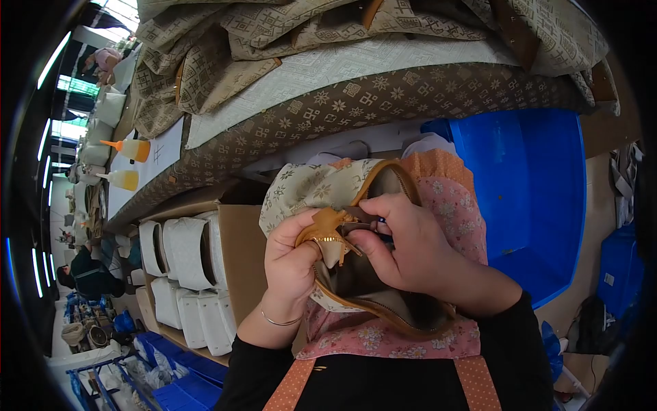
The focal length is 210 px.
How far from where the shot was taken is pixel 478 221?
35.3 centimetres

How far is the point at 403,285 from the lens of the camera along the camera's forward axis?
0.567ft

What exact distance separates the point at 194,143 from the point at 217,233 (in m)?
0.329

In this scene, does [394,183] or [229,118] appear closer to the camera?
[394,183]

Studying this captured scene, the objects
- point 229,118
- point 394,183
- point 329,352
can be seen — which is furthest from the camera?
point 229,118

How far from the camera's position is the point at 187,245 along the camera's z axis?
0.598 meters

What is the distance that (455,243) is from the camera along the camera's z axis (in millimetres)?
341

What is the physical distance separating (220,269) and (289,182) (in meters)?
0.502

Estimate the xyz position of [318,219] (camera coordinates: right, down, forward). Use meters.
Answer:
(-0.010, 0.008, 0.168)

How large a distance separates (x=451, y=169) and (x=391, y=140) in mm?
489

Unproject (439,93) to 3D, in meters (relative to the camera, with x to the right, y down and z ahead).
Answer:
(0.174, -0.185, 0.267)

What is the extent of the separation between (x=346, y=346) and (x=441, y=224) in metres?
0.278

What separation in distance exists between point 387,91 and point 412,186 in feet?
0.506

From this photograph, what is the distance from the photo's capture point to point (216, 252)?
606mm

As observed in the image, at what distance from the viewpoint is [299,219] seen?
194 millimetres

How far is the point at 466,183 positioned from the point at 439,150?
3.42 inches

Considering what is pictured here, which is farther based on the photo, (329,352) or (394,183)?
(394,183)

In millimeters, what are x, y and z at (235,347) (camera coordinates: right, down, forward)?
(-162, 234, 274)

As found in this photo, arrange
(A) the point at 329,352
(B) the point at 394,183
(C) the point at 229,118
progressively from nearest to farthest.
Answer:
1. (A) the point at 329,352
2. (B) the point at 394,183
3. (C) the point at 229,118

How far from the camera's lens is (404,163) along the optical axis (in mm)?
448

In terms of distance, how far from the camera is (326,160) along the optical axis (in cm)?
49.2

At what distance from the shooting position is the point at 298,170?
11.10 inches
